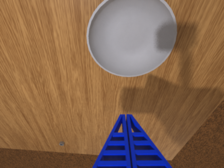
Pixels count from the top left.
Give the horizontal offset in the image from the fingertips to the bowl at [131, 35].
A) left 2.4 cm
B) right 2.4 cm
B
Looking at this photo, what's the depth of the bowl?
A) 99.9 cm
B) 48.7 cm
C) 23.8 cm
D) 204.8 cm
C
